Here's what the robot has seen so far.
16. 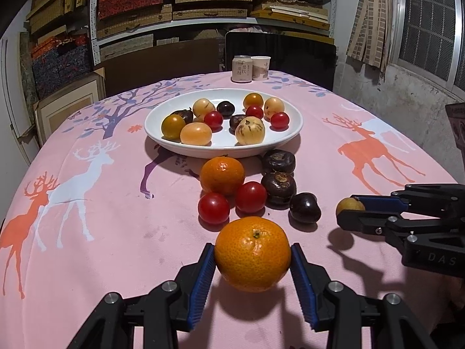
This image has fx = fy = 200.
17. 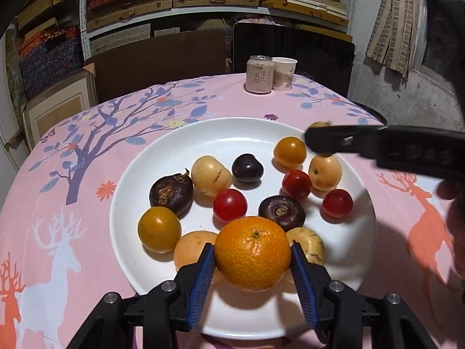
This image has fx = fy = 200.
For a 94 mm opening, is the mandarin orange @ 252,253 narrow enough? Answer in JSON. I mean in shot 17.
{"estimate": true}
